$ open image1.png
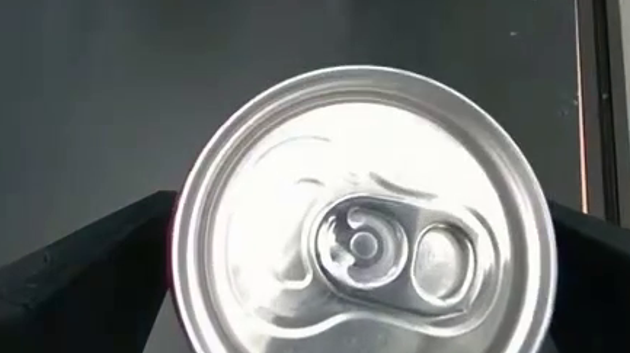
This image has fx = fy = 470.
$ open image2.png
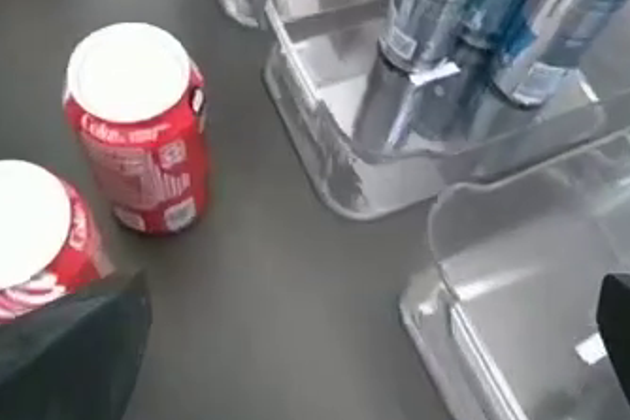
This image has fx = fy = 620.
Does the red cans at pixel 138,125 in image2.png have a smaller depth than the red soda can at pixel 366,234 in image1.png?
Nope
